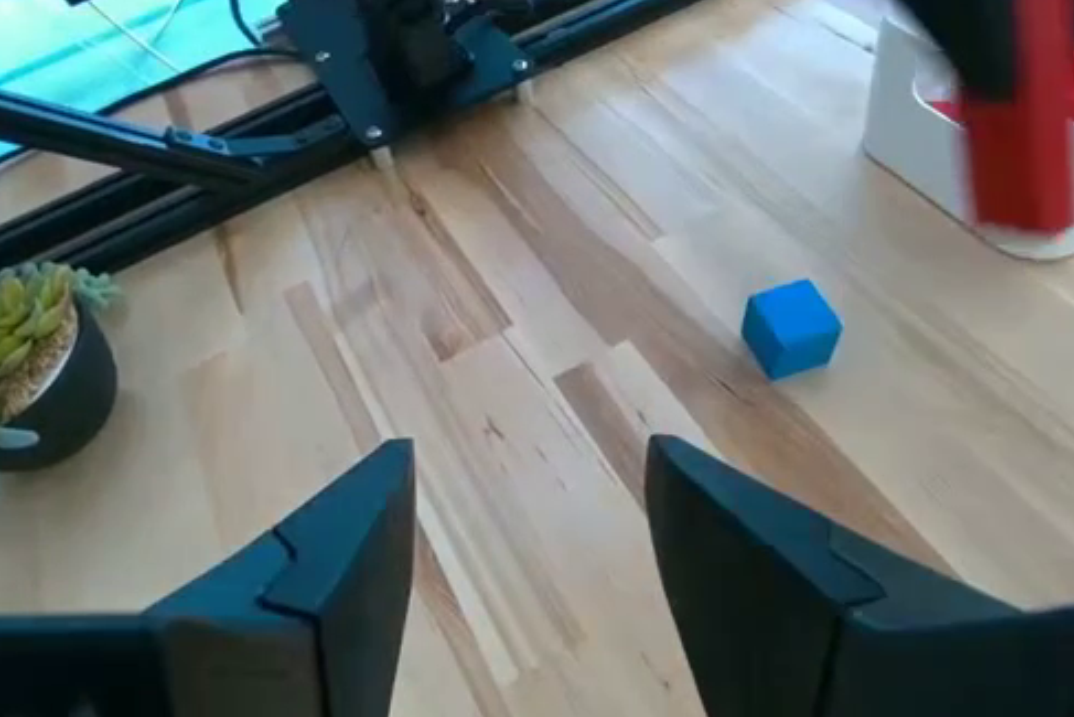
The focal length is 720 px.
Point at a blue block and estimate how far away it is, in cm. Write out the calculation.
Pixel: (792, 327)
Endpoints: (777, 287), (804, 368)
Size in the image = √((804 − 777)² + (368 − 287)²) = 85 px
Physical size ≈ 3.9 cm
Depth = focal length × physical size / size in the image = 720 × 3.9 / 85 = 33.0 cm
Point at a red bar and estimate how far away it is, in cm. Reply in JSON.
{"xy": [1017, 129], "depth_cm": 19.4}
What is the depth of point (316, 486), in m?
0.348
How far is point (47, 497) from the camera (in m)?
0.373
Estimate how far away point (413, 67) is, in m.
0.450
